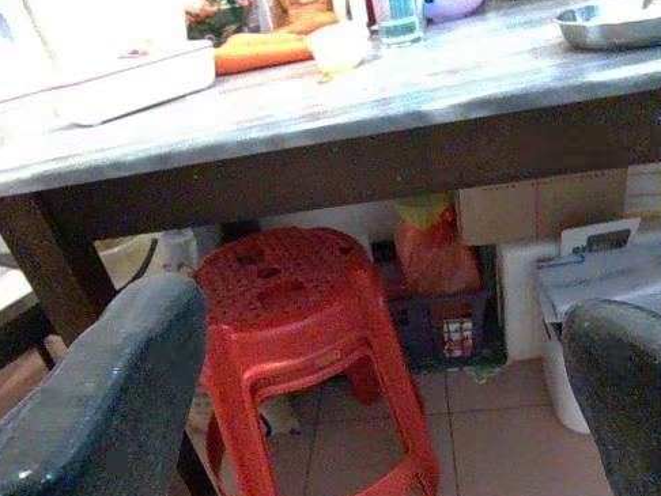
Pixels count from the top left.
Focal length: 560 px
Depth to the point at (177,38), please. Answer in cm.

Maybe 117.3 cm.

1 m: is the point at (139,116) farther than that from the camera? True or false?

False.

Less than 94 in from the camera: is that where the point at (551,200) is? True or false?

True.

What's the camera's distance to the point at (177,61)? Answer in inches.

29.4 in or so.

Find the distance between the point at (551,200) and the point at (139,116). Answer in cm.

~71.1 cm

